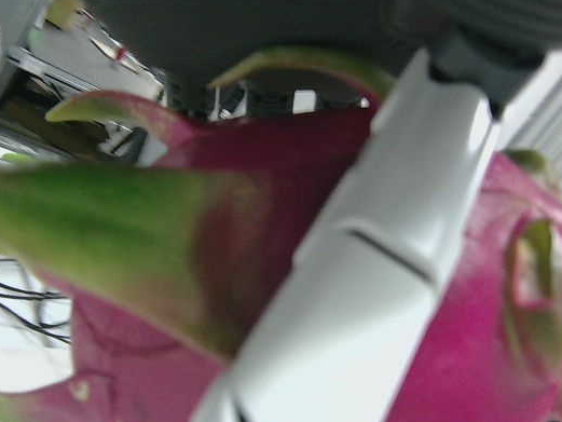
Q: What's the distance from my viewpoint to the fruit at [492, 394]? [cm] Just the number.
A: 8.2
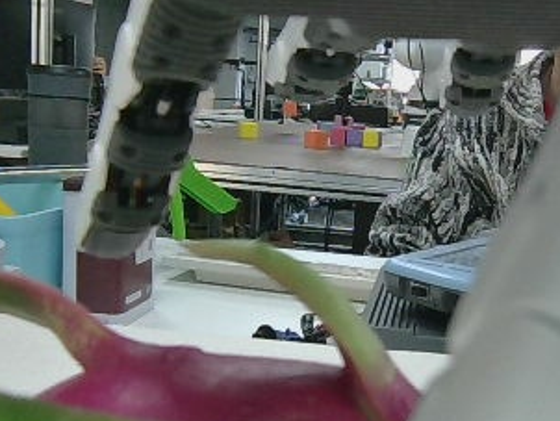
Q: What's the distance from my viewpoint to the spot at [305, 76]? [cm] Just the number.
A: 19.0
